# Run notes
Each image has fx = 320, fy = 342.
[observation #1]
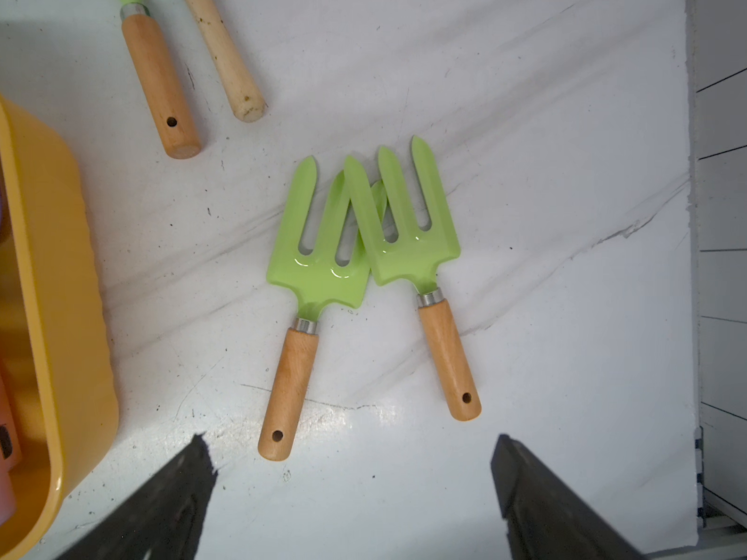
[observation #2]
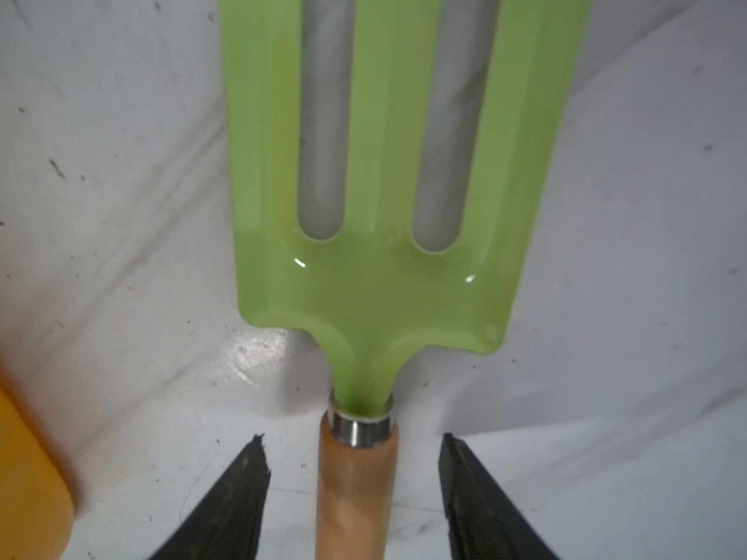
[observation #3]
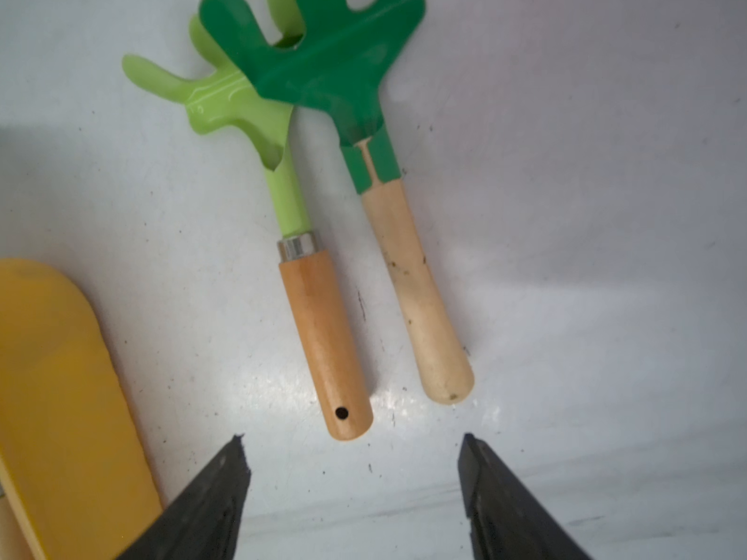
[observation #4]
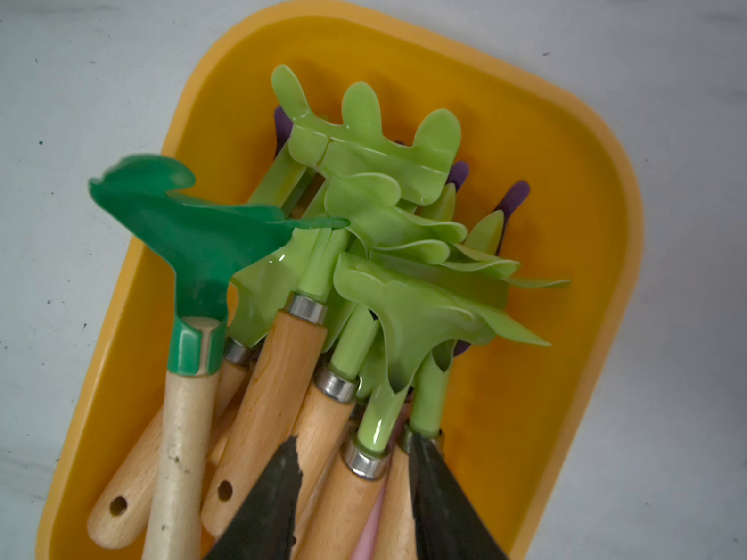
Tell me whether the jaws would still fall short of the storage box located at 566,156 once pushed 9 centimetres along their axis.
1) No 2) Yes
1
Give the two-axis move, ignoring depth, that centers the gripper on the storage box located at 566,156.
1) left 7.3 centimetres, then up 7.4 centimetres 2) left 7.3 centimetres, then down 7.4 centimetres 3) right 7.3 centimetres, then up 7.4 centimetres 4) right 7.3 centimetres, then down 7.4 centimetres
3
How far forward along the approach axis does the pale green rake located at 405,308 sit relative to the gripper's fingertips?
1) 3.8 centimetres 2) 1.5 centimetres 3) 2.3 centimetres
1
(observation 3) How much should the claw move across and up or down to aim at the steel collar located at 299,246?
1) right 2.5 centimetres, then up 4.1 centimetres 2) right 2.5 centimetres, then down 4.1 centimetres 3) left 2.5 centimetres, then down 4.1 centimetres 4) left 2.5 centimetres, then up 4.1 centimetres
4
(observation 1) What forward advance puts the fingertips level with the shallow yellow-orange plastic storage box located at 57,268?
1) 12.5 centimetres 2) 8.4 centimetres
2
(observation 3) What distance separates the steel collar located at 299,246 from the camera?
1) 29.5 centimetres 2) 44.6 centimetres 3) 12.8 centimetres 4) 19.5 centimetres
3
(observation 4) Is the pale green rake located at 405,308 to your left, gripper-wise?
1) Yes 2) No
2
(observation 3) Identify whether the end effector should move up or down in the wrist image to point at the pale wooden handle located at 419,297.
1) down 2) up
2
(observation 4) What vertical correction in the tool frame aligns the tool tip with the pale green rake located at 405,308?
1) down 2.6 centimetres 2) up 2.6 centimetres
2
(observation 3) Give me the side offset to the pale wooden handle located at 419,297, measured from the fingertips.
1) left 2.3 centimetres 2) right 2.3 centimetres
2
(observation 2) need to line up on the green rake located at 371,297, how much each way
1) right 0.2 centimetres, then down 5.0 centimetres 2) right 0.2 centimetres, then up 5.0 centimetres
2
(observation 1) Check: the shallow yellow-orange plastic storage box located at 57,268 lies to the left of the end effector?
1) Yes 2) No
1
